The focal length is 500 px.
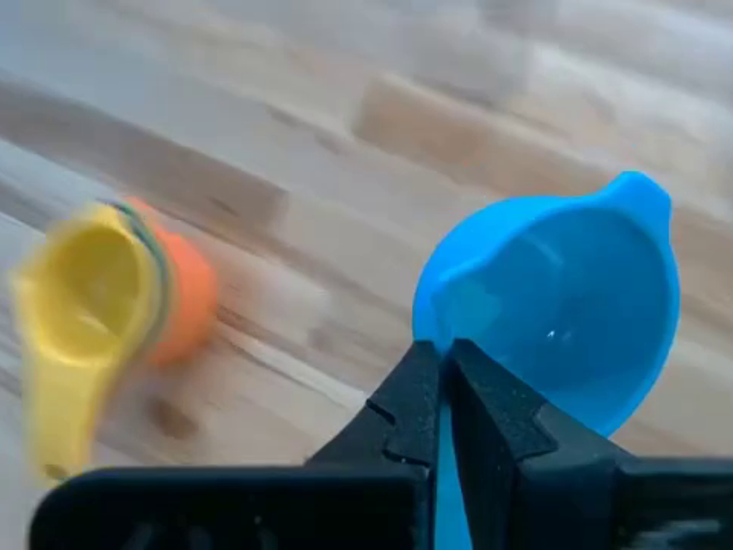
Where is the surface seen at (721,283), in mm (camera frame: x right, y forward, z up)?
(186, 246, -4)

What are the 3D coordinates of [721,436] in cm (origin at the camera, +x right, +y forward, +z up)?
(18.0, 23.8, -8.2)

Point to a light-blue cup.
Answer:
(556, 312)

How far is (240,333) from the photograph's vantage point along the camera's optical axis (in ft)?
0.978

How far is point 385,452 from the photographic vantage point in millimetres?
60

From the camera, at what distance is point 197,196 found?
1.032 ft

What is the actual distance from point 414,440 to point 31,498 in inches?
13.77

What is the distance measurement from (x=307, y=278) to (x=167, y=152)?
12.6 centimetres

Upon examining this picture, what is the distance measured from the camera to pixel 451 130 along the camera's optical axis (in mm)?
285

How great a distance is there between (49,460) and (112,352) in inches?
2.61

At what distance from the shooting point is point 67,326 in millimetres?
261

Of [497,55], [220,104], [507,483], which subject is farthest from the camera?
[220,104]

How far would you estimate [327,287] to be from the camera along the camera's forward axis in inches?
11.43

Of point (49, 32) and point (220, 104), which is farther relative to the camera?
point (49, 32)

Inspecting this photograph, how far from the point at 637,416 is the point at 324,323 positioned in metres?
0.176

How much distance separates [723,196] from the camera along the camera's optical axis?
25.0cm

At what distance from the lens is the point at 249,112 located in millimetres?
313
